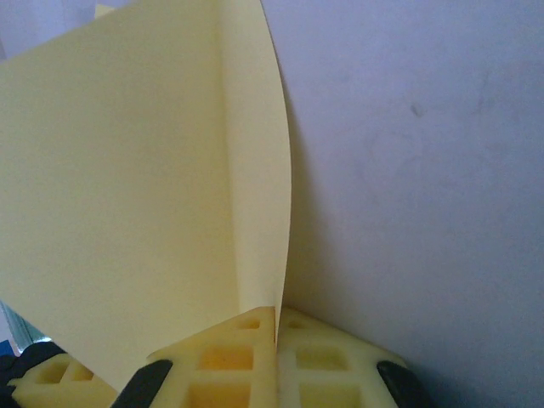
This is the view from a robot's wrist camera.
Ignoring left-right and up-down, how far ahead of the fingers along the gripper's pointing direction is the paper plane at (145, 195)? 3.0cm
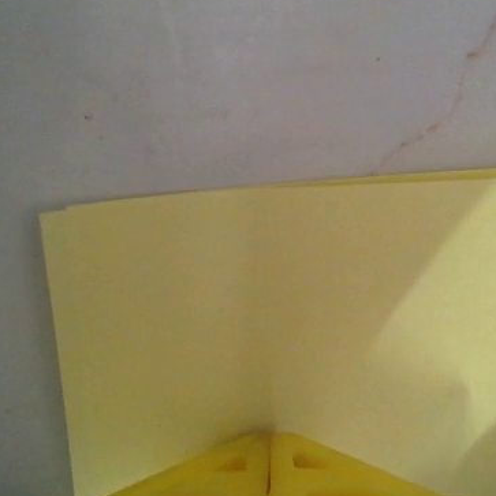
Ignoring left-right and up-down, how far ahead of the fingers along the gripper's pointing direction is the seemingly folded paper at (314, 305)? 0.6cm
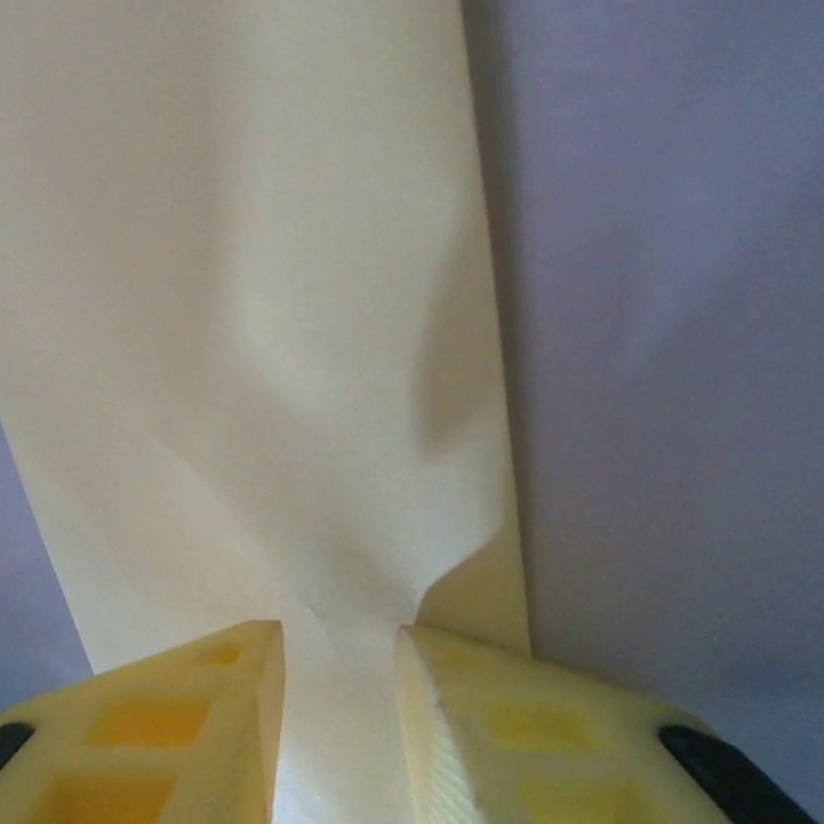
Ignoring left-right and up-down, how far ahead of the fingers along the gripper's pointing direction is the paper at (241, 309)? 0.9cm
